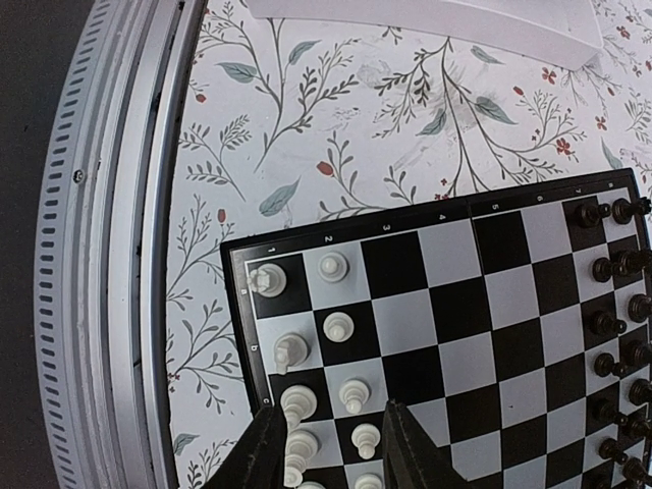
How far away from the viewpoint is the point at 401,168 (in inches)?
8.01

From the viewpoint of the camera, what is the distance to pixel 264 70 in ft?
0.709

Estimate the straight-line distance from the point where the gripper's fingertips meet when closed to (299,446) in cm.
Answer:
9.8

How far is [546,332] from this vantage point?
172mm

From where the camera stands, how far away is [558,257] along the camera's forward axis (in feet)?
0.575

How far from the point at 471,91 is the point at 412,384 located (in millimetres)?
188

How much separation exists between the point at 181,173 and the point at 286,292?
10.8cm

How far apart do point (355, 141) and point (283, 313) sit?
4.35 inches

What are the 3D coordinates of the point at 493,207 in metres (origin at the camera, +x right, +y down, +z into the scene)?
(0.094, -0.020, 0.181)

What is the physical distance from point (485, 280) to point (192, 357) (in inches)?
7.18

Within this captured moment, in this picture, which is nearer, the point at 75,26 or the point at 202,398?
the point at 202,398

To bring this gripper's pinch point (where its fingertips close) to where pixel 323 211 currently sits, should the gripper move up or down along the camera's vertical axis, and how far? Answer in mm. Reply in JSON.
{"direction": "up", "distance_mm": 70}

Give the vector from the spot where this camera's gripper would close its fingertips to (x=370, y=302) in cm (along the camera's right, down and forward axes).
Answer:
(2.1, -2.1, 8.8)

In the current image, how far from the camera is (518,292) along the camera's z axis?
0.175 meters

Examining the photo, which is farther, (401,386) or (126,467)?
(126,467)

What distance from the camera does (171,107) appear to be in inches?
8.62

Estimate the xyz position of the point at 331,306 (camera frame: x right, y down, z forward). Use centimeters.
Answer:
(0.2, 3.4, 18.2)

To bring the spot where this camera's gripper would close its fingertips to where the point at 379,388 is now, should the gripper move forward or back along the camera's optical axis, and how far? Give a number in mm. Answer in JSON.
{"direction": "forward", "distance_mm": 83}

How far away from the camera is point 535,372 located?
0.170m

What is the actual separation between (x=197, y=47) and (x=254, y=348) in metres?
0.218

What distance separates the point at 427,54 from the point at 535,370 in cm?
21.5

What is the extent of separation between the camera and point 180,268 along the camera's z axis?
208mm

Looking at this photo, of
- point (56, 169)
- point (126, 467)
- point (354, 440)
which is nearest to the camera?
point (354, 440)

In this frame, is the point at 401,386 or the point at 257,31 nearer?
the point at 401,386

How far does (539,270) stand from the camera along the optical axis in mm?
176

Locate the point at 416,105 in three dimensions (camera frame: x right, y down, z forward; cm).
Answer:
(5.7, -8.7, 20.6)

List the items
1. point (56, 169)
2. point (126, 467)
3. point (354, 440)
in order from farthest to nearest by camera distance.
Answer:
1. point (56, 169)
2. point (126, 467)
3. point (354, 440)
